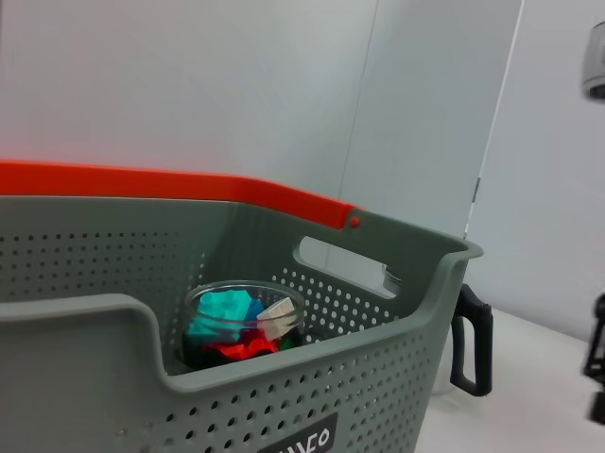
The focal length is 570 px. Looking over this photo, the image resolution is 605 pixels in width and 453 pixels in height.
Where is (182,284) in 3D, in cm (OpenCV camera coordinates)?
(-10.3, 4.9, 52.1)

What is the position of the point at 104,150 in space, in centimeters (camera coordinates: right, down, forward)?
(-15.1, -6.3, 45.6)

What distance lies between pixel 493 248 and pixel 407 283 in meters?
0.569

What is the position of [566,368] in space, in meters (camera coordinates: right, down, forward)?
(0.346, 0.177, 0.747)

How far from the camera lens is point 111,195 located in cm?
45.5

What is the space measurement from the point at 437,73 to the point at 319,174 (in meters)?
0.247

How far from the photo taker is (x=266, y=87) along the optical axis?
0.560m

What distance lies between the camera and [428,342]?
1.196 feet

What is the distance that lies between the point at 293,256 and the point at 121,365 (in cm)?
33.3

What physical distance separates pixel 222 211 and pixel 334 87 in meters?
0.205

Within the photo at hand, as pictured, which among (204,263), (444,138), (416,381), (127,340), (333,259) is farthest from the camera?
(444,138)

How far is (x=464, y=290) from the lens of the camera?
574 millimetres

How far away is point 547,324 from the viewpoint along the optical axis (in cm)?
91.9

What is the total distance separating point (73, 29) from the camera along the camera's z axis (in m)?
0.412

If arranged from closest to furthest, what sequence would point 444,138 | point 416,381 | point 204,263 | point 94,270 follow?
point 416,381
point 94,270
point 204,263
point 444,138

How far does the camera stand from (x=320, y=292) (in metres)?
0.502

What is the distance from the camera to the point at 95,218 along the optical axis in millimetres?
449

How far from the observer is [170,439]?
21.9 centimetres

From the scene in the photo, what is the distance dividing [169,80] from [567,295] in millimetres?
707

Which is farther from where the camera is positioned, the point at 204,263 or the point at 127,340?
the point at 204,263

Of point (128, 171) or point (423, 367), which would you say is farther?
point (128, 171)

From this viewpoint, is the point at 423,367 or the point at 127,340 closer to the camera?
the point at 127,340

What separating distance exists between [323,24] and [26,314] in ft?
1.646
